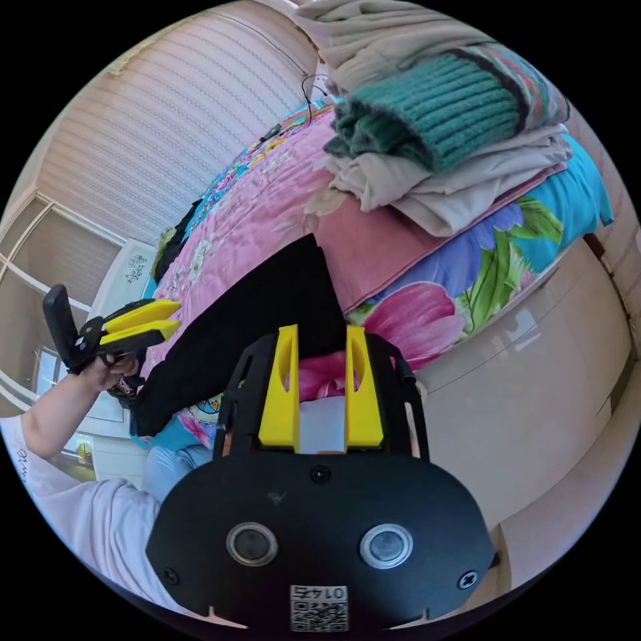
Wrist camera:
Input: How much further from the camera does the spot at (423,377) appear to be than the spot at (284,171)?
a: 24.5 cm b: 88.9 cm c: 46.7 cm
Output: a: 24.5 cm
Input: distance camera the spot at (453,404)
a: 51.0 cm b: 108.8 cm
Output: a: 51.0 cm
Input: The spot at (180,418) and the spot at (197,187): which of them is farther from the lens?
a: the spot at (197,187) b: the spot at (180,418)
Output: a: the spot at (197,187)
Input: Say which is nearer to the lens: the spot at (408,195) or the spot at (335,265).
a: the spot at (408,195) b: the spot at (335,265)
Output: a: the spot at (408,195)
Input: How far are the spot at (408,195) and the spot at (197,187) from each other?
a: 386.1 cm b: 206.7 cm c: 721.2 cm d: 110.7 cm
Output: b: 206.7 cm
